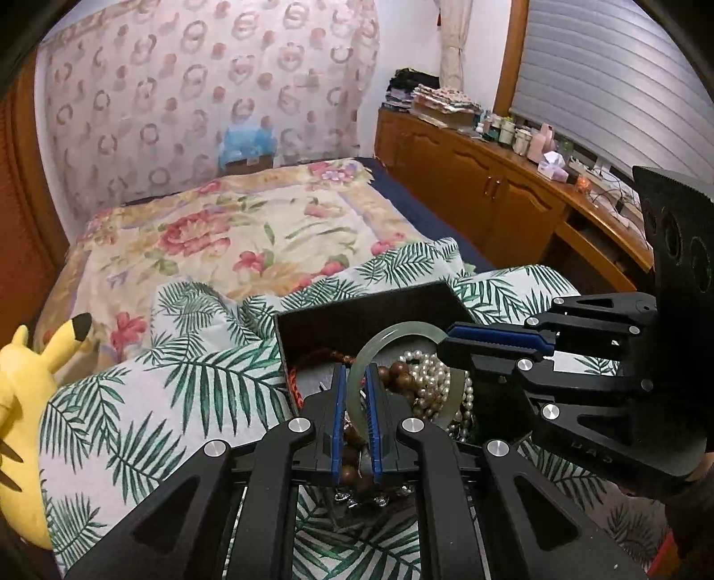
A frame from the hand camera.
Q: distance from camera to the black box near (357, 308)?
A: About 18.0 cm.
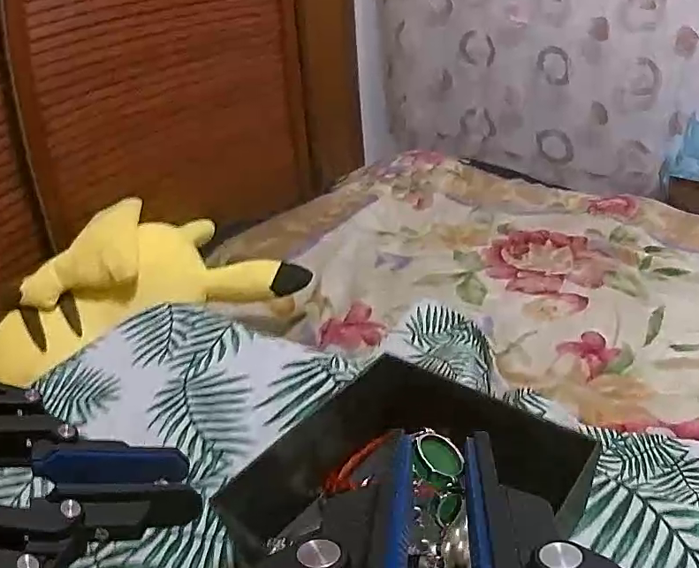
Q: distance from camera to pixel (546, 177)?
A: About 201.4 cm.
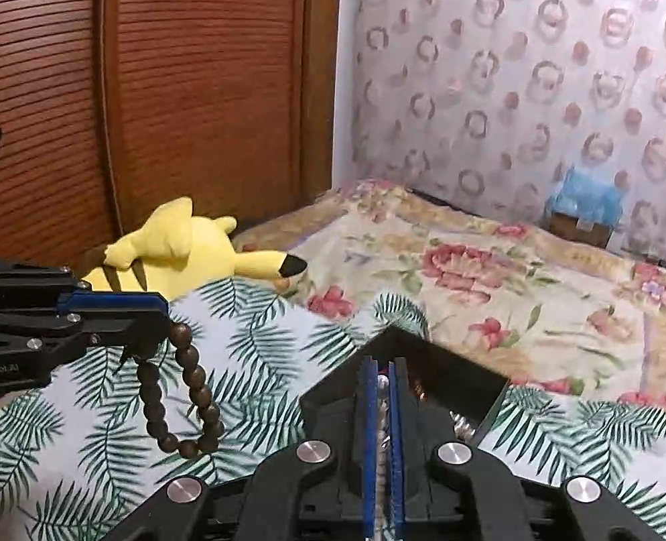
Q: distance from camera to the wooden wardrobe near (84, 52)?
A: About 75.5 cm.
